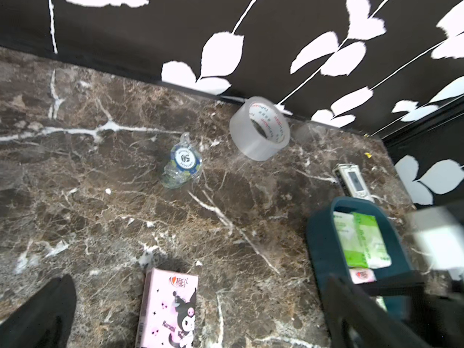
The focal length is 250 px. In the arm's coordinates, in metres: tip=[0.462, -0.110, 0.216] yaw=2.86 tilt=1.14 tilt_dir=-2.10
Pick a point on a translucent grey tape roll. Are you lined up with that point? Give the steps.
Translucent grey tape roll: pixel (258, 111)
Where the gripper would land if lowered vertically: (107, 316)
Gap right in the picture ≈ 0.202 m
Gap up in the picture ≈ 0.306 m
Picture right, in the arm's axes = (cos(yaw), sin(yaw)) = (cos(2.86), sin(2.86)) = (-0.961, 0.278)
Picture up, in the arm's axes = (-sin(yaw), cos(yaw)) = (-0.278, -0.961)
Move = gap right * picture right + gap up * picture up = 0.202 * (-0.961, 0.278) + 0.306 * (-0.278, -0.961) = (-0.279, -0.238) m
Target = tip + move = (0.462, -0.110) + (-0.279, -0.238) = (0.183, -0.348) m
Length of the move = sqrt((-0.279)^2 + (-0.238)^2) = 0.367 m
Lined up (within 0.02 m)? 0.367 >= 0.02, so no
